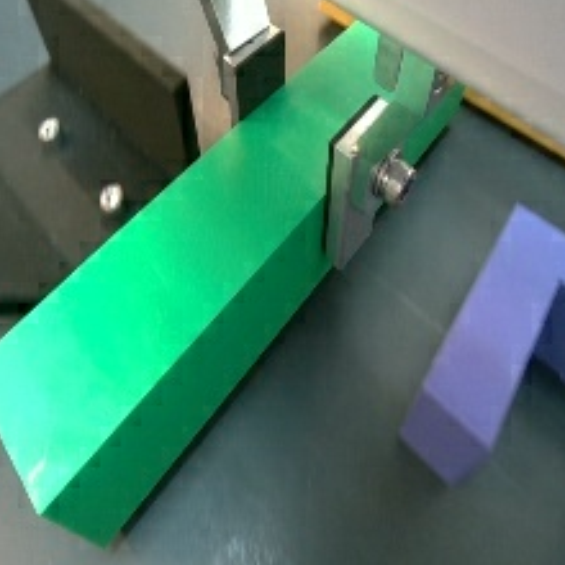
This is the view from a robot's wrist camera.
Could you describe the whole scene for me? A long, shiny green block lies diagonally across the view, with metal gripper fingers on either side of it. To the right is a purple angular piece, and at the upper left is a dark object with two shiny screws. Everything sits on a dark gray surface, with a strip of yellowish edging near the top.
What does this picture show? A gripper's metal fingers are on either side of a long green block, with a purple piece and a dark bracket-like object nearby on a gray surface.
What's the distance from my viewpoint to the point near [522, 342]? About 115 millimeters
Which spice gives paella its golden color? Saffron
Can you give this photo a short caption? Gripper at a green block
